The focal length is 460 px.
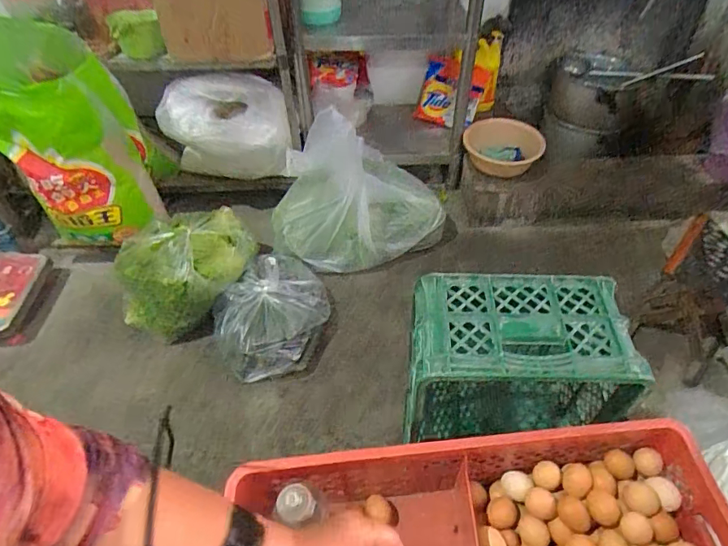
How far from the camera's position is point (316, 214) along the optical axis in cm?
146.5

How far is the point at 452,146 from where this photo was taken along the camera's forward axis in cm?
178.1

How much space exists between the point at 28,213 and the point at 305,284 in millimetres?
994

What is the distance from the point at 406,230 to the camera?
1.582 metres

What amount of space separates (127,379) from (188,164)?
0.768m

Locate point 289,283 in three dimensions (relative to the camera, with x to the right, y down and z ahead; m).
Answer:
(-0.220, 0.030, 1.406)

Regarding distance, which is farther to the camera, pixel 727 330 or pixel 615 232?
pixel 615 232

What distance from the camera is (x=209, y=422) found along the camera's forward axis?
1.316m

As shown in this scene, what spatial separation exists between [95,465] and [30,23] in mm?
1422

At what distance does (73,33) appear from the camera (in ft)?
4.049

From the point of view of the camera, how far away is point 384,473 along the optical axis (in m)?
0.682

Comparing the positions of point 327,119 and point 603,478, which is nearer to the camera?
point 603,478

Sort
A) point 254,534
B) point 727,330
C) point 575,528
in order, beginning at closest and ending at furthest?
point 254,534 → point 575,528 → point 727,330

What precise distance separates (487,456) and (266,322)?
31.67 inches

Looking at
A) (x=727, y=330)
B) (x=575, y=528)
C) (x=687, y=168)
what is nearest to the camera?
(x=575, y=528)

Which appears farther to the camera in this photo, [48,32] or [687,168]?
[687,168]

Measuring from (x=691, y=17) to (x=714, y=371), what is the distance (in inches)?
62.40

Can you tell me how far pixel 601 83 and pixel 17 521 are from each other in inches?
88.14

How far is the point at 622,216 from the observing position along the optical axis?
1708mm

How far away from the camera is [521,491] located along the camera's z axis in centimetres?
68.6

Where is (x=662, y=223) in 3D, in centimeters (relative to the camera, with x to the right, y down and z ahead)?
(115.1, -19.3, 167.2)

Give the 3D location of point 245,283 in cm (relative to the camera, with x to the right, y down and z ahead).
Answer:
(-34.0, 3.2, 137.4)

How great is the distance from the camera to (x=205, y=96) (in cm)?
146.7
